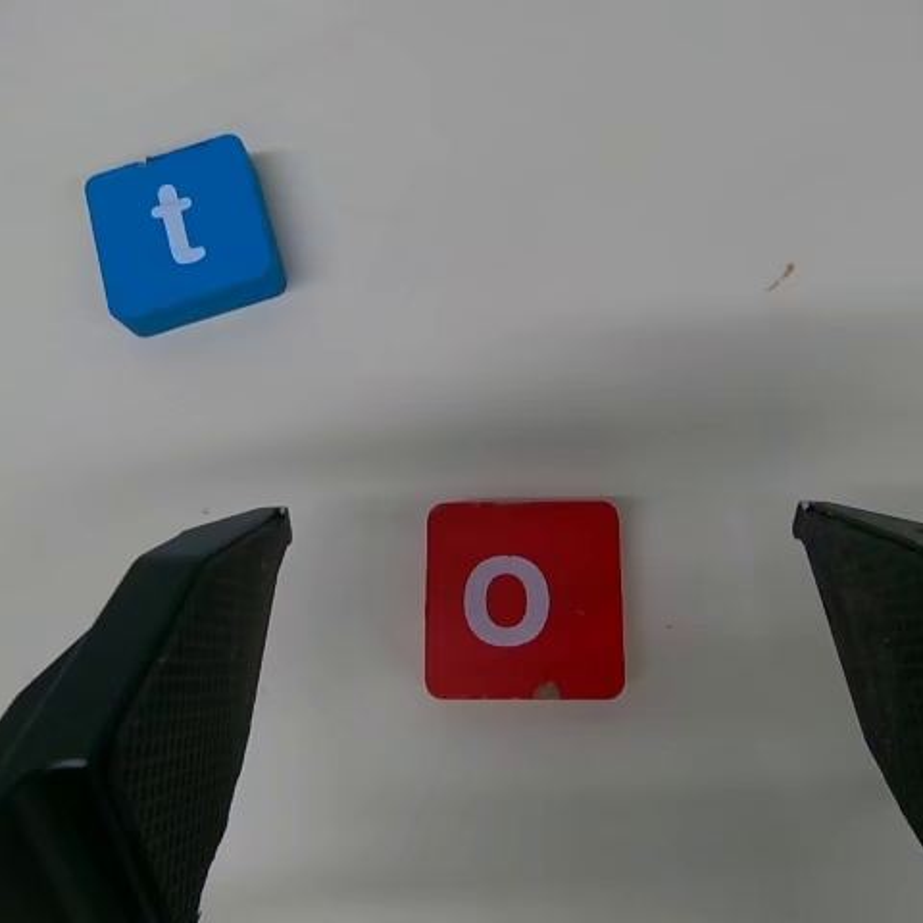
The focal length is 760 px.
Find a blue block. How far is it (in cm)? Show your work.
Location: (189, 254)
Endpoints: (101, 261), (266, 211)
Apparent size = sqrt((266 - 101)**2 + (261 - 211)**2) = 172 px
Real size ~ 3.2 cm
Distance = focal length * real size / apparent size = 760 * 3.2 / 172 = 14.1 cm
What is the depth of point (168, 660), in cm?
6.5
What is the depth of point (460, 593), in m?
0.120
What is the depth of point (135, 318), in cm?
13.8
